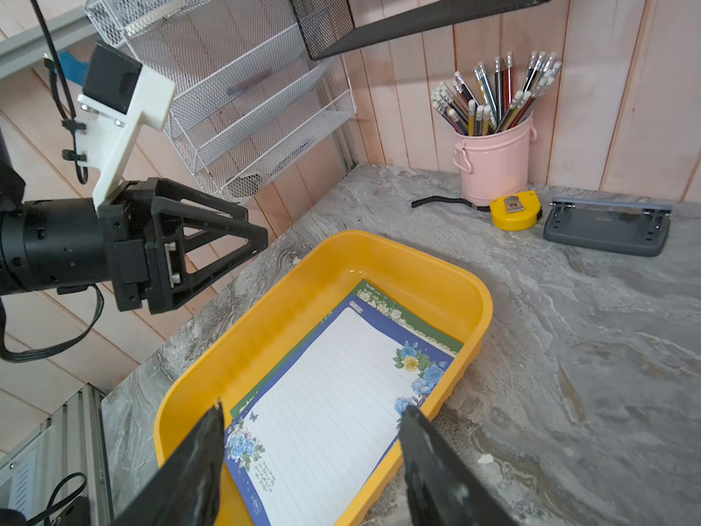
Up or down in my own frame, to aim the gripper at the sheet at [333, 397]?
It's down.
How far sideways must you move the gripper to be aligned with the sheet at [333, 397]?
Estimate: 2.1 centimetres to the right.
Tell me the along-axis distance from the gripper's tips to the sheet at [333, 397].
Estimated 18.0 centimetres.
